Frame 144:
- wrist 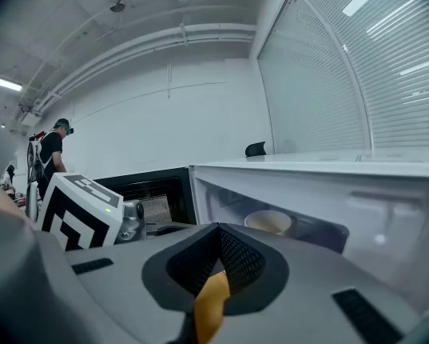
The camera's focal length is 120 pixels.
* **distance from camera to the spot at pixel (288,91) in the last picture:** 3.2 feet
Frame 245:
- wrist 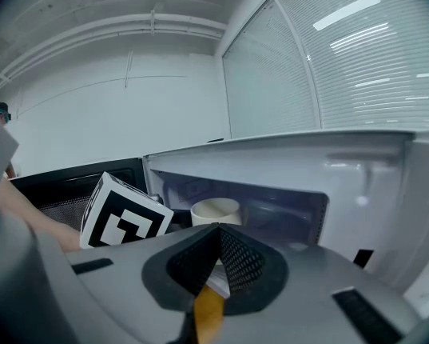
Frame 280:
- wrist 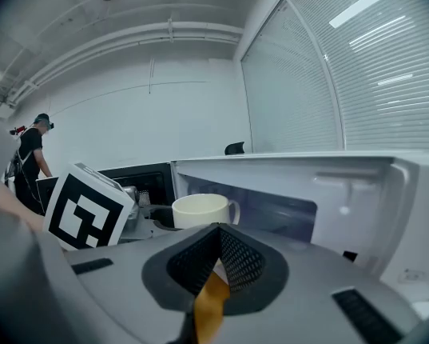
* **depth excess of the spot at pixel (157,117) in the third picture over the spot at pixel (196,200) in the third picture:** 4.7 feet
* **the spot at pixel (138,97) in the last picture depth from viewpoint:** 5.1 feet
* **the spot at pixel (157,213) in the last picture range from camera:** 0.6 feet
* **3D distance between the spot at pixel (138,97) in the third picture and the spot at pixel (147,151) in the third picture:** 2.9 feet
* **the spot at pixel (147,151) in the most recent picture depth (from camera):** 5.5 feet
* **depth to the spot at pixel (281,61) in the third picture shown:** 2.5 feet
